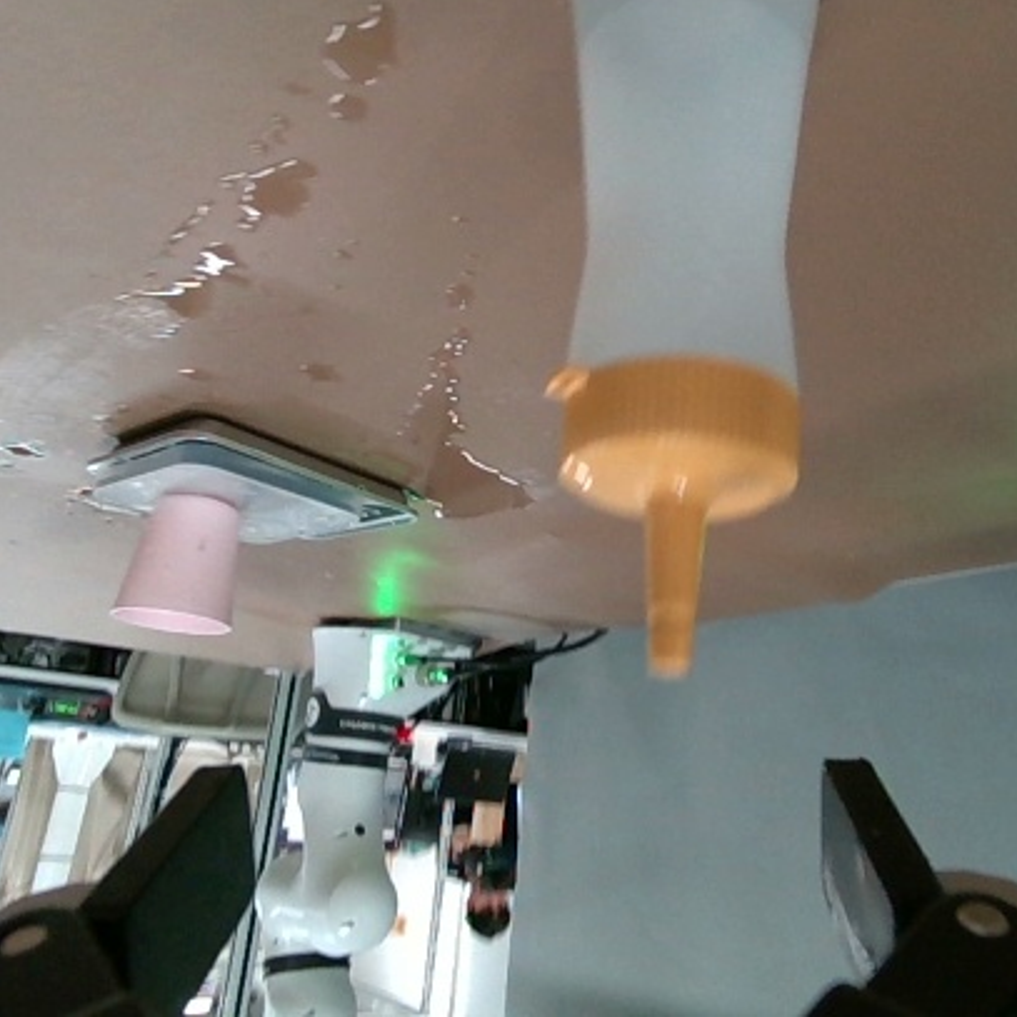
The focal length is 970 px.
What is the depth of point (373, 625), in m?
1.293
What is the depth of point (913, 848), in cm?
12.0
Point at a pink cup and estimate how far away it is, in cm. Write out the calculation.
Position in the image: (178, 590)
Edges: (134, 558), (233, 569)
Apparent size = sqrt((233 - 134)^2 + (569 - 558)^2) = 100 px
True size: about 6.3 cm
Depth = focal length * true size / apparent size = 970 * 6.3 / 100 = 61.1 cm
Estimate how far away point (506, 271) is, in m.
0.443
